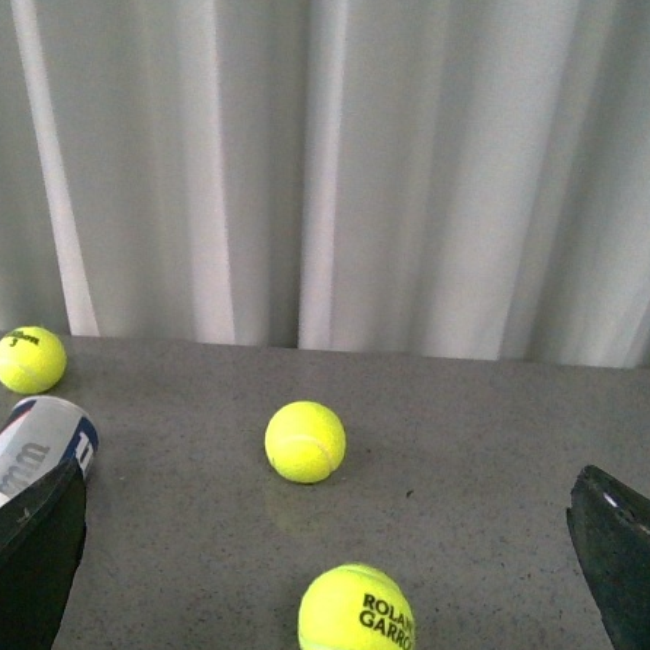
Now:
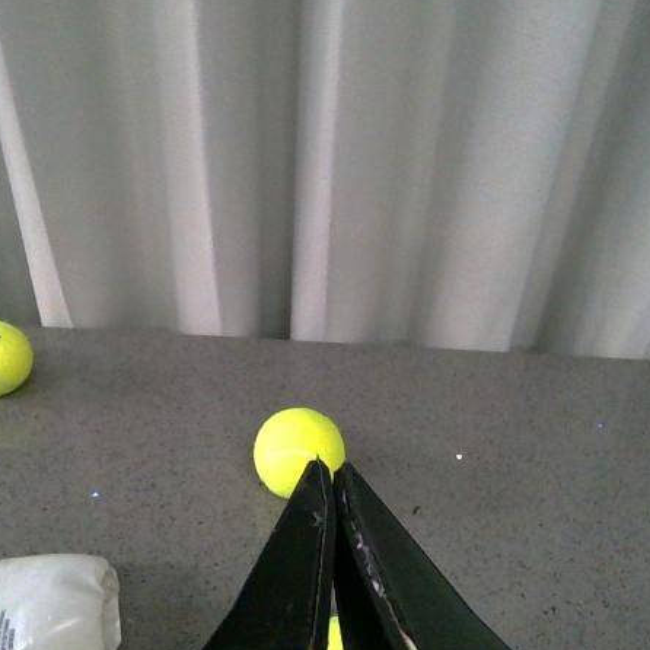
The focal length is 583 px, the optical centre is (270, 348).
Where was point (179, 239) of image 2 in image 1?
[199, 255]
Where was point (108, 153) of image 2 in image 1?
[136, 179]
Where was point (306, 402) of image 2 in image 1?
[312, 400]
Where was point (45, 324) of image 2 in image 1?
[75, 333]
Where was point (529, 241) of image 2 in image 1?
[514, 257]
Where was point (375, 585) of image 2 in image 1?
on the gripper
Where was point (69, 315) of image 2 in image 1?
[96, 324]
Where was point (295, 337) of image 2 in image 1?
[302, 346]
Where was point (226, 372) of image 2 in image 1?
[240, 375]
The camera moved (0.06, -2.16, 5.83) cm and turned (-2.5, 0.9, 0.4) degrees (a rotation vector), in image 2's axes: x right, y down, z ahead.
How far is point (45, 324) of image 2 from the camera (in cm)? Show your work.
Match in image 1: (75, 333)
Lens distortion: small
Without the rotation = (75, 333) rotated by (2.5, -0.9, -0.4) degrees = (64, 309)
Parallax in x = 64 - 45 = 19 px
Pixels from centre = 64 - 270 = -206 px
Depth = (focal length * move right - pixels from centre * move ahead) / parallax = (583 * 0.06 - (-206) * 5.83) / 19 = (34.98 - (-1200.98)) / 19 = 1235.96 / 19 = 65.1 cm
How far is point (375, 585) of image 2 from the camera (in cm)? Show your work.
Match in image 1: it moves with the camera, so can't triangulate
Depth by eye: about 7.1 cm
